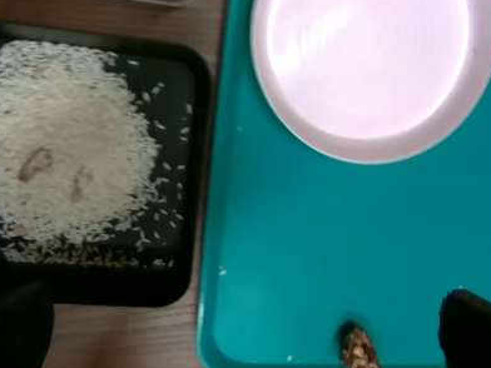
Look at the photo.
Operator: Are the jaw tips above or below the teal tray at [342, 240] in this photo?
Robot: The jaw tips appear below the teal tray at [342, 240] in the photo.
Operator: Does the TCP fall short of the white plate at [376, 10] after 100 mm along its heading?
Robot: yes
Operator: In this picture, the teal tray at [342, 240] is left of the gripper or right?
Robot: Should be right.
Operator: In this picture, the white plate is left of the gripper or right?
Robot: Hmm, right.
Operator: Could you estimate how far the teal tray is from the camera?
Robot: 343 mm from the camera.
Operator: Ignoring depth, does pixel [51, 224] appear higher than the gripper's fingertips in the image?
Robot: Yes.
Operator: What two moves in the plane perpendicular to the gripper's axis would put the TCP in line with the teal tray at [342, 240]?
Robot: You'd move 80 mm to the right and 139 mm down.
